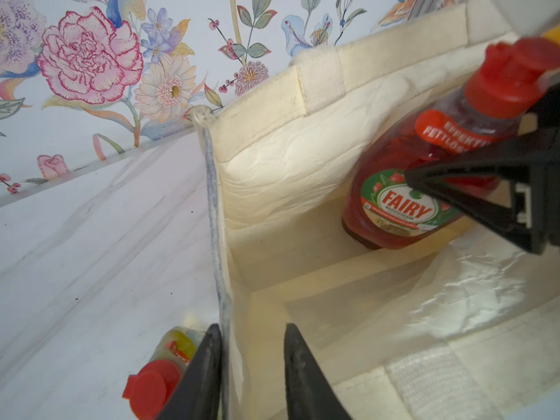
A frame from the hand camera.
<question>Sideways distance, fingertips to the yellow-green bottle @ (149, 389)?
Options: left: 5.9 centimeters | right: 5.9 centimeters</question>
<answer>left: 5.9 centimeters</answer>
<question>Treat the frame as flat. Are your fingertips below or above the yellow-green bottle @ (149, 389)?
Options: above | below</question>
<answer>above</answer>
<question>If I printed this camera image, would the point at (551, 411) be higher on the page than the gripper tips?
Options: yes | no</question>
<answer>no</answer>
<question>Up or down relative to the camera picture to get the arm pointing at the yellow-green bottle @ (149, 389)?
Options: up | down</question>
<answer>down</answer>
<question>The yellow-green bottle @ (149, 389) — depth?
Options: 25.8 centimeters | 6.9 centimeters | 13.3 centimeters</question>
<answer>13.3 centimeters</answer>
